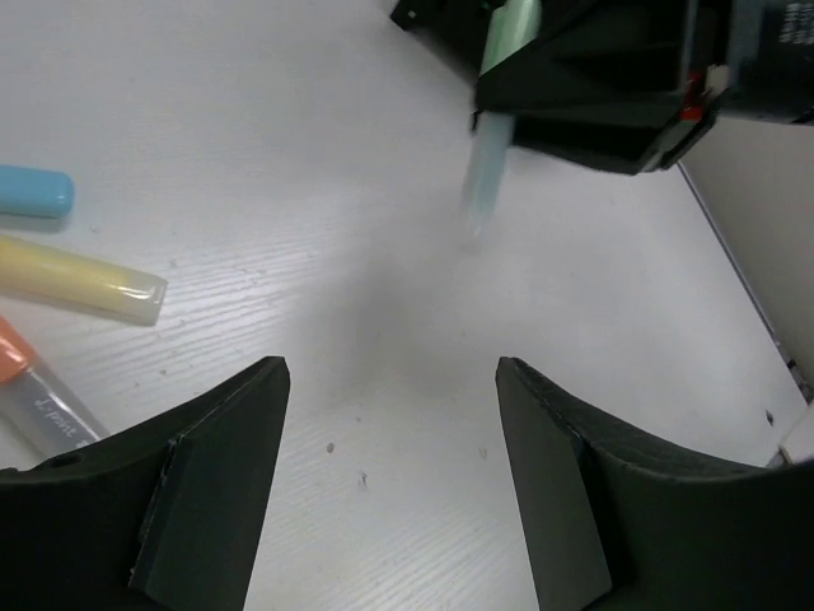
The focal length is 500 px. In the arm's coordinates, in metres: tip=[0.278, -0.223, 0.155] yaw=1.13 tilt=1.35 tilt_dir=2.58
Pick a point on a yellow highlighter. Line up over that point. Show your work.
Yellow highlighter: at (32, 267)
Where the gripper would land: (268, 444)
Offset right in the picture ≈ -0.123 m
Offset up in the picture ≈ 0.069 m
Picture right, in the arm's axes = (cos(yaw), sin(yaw)) = (cos(1.13), sin(1.13)) = (0.427, 0.904)
Picture up, in the arm's axes = (-sin(yaw), cos(yaw)) = (-0.904, 0.427)
Move = offset right · picture right + offset up · picture up = -0.123 · (0.427, 0.904) + 0.069 · (-0.904, 0.427) = (-0.115, -0.082) m
Target = tip + move = (0.278, -0.223) + (-0.115, -0.082) = (0.163, -0.305) m
Distance to move = √((-0.115)² + (-0.082)²) = 0.141 m
Already lined up (within 0.02 m)? 0.141 ≥ 0.02, so no
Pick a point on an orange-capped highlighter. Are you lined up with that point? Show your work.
Orange-capped highlighter: at (41, 406)
Where the gripper would land: (268, 444)
Offset right in the picture ≈ -0.104 m
Offset up in the picture ≈ 0.006 m
Picture right, in the arm's axes = (cos(yaw), sin(yaw)) = (cos(1.13), sin(1.13)) = (0.427, 0.904)
Picture up, in the arm's axes = (-sin(yaw), cos(yaw)) = (-0.904, 0.427)
Move = offset right · picture right + offset up · picture up = -0.104 · (0.427, 0.904) + 0.006 · (-0.904, 0.427) = (-0.050, -0.091) m
Target = tip + move = (0.278, -0.223) + (-0.050, -0.091) = (0.228, -0.314) m
Distance to move = √((-0.050)² + (-0.091)²) = 0.104 m
Lined up (within 0.02 m)? 0.104 ≥ 0.02, so no
